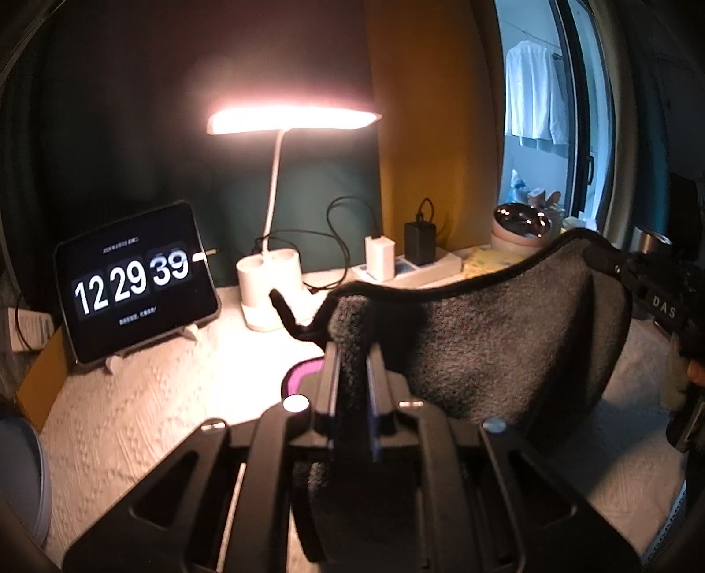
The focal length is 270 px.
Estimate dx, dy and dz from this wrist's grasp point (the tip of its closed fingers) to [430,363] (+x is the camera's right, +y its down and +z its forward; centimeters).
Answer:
(4.3, 0.7, 0.4)

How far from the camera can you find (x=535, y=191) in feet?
1.425

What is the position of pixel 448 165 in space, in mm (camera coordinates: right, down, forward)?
(170, -206, 413)

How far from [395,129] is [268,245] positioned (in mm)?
275

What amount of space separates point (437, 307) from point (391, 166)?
342mm

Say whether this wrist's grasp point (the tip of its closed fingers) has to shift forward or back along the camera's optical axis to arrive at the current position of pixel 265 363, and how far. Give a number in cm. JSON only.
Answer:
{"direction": "forward", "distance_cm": 15.4}

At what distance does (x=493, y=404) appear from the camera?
0.408 ft

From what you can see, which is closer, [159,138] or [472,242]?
[159,138]

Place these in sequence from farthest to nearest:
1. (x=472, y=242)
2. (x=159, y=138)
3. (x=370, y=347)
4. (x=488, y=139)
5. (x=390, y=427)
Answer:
(x=472, y=242) > (x=488, y=139) > (x=159, y=138) > (x=370, y=347) > (x=390, y=427)

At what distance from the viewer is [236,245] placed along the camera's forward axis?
0.400 meters

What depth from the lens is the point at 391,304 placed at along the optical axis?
5.44 inches

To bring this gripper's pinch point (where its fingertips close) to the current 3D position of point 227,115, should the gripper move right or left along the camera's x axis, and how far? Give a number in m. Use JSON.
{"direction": "left", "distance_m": 0.090}

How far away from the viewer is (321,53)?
0.283 meters

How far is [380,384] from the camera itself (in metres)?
0.089

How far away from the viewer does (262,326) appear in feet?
1.097

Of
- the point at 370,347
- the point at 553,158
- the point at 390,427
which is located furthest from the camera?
the point at 553,158

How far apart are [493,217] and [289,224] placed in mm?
356

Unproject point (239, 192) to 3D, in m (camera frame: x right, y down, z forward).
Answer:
(-0.164, -0.137, 0.361)

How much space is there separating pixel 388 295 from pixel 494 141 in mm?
467

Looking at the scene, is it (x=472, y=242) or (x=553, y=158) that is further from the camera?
(x=553, y=158)

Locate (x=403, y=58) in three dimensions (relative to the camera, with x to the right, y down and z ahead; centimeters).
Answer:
(8.6, -36.5, 31.6)

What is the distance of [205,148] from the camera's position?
313mm

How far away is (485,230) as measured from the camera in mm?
506

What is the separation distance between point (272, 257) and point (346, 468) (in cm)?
32.4

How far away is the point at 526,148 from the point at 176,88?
92.86 inches

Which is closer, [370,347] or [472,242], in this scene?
[370,347]

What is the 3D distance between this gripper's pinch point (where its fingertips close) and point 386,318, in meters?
0.026
